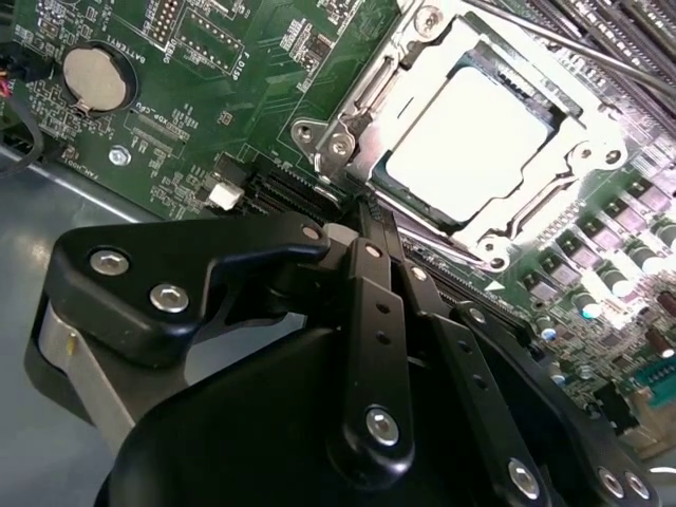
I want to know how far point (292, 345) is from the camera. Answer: Approx. 8.3 centimeters
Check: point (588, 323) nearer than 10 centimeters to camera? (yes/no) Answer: No
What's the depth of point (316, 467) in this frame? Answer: Approx. 6.2 centimeters
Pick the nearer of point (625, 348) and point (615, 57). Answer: Point (615, 57)
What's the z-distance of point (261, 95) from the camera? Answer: Approx. 14.2 centimeters
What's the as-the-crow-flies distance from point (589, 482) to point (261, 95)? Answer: Approx. 13.7 centimeters
